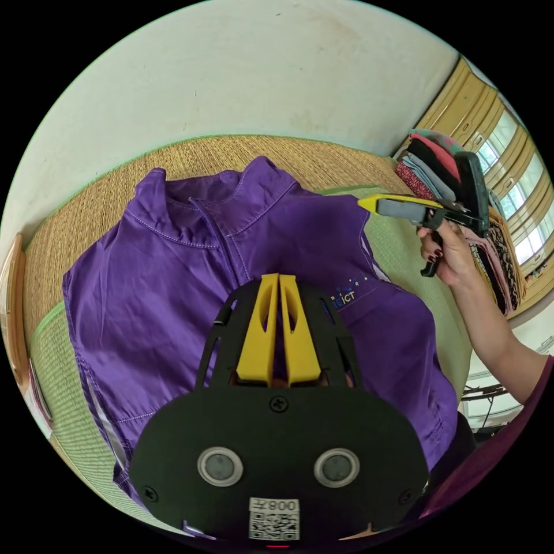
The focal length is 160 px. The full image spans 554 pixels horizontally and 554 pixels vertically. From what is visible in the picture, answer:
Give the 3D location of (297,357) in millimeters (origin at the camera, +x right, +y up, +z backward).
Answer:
(8, -34, -69)

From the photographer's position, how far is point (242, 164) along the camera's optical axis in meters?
0.33

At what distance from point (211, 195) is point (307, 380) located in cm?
31.3

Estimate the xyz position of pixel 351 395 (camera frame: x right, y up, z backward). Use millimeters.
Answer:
(27, -41, -47)

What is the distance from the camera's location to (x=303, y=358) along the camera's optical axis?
69mm

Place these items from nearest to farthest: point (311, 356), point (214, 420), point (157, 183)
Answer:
1. point (214, 420)
2. point (311, 356)
3. point (157, 183)

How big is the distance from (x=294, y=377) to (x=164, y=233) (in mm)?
246

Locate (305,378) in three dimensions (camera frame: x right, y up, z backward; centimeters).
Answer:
(1.1, -4.1, -6.2)

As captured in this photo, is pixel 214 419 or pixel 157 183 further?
pixel 157 183

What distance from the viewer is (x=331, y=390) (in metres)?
0.05

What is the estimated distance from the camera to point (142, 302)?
17.2cm

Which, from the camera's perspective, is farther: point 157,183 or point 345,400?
point 157,183

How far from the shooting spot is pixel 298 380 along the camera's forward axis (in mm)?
62

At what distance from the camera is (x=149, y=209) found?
19.2 centimetres

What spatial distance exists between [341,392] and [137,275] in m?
0.26

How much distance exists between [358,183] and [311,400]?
719 mm

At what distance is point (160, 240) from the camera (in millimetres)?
195

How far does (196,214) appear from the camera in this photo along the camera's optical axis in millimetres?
224

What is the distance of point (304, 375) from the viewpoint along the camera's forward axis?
2.45 inches

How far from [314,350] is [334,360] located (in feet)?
0.04

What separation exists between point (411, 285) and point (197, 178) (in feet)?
2.07

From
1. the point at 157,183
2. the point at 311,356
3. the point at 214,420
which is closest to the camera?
the point at 214,420
